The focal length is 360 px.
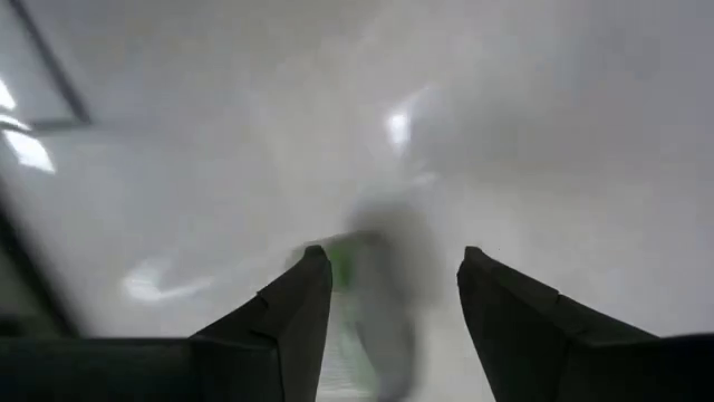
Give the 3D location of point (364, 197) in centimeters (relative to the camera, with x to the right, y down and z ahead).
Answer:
(0.2, -0.4, 21.1)

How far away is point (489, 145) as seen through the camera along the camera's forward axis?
17.9cm

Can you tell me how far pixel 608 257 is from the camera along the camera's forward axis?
17.3cm

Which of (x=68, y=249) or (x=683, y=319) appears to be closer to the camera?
(x=683, y=319)

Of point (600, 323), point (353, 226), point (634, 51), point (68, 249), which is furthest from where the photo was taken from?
point (68, 249)

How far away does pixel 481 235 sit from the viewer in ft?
0.632

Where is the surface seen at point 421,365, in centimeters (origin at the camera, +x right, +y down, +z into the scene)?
(3.9, 10.3, 23.1)

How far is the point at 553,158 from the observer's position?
170 mm

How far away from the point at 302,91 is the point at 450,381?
7.81 inches

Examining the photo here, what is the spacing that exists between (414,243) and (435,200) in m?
0.029

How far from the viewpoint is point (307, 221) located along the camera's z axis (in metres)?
0.230

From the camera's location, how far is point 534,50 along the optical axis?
160mm

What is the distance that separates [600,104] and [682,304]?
10.2 centimetres

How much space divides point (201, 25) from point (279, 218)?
12.7 centimetres

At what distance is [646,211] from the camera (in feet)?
0.533

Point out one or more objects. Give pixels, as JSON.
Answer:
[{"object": "blurred tin", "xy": [374, 307]}]

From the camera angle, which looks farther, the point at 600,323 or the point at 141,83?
the point at 141,83

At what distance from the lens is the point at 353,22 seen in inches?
7.29
